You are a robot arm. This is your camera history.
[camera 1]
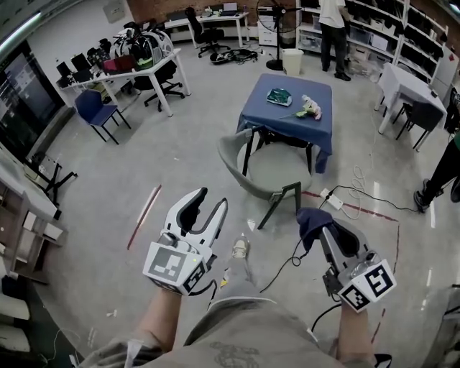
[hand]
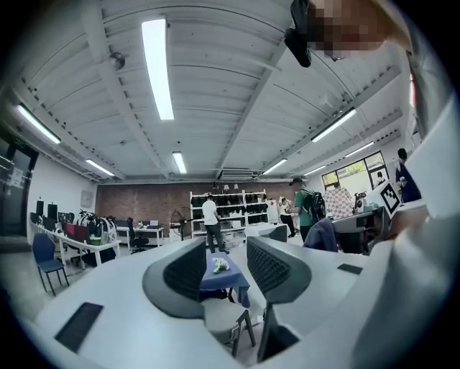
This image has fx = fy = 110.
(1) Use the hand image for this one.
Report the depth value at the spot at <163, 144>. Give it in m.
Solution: Its depth is about 2.40 m.
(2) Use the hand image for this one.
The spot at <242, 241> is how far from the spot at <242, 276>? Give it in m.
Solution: Around 2.92 m, point to point.
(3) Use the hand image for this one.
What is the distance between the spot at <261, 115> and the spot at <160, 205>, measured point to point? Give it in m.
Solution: They're about 4.44 m apart.
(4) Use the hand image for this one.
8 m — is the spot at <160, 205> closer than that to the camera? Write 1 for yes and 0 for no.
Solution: 1
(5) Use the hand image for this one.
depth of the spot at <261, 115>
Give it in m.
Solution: About 1.85 m from the camera.
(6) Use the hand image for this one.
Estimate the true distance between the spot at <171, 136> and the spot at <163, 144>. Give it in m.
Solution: Around 0.43 m, point to point.
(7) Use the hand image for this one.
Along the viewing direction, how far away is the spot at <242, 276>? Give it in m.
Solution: 0.79 m from the camera.
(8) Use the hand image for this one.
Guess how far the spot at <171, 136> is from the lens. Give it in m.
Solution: The depth is 2.16 m.
